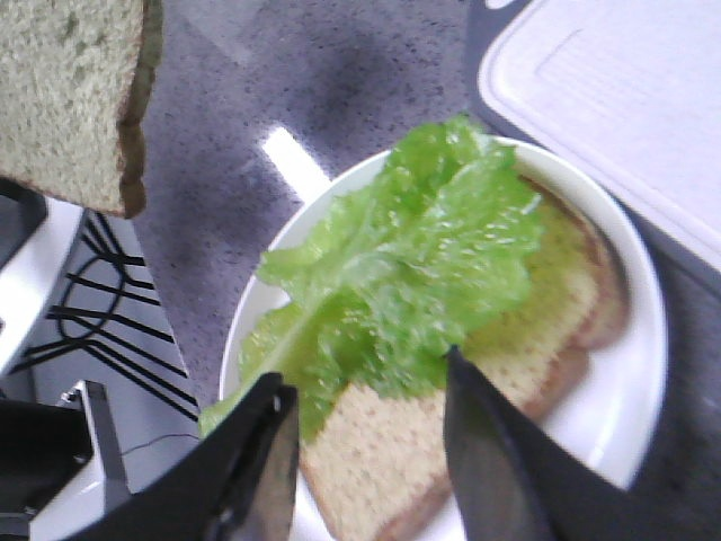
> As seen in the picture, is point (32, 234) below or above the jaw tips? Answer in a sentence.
In the picture, point (32, 234) is above the jaw tips.
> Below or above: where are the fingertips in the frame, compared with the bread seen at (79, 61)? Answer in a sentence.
The fingertips appear below the bread seen at (79, 61) in the frame.
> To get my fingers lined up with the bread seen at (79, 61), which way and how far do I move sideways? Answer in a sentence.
To line the gripper up with the bread seen at (79, 61), it needs to move 11.5 cm to the left.
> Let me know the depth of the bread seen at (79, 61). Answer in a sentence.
In camera coordinates, the bread seen at (79, 61) has a depth of 22.5 cm.
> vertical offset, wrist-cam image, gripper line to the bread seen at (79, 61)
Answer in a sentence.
In the end effector's frame, the bread seen at (79, 61)'s up/down displacement from the approach line is 6.6 cm up.
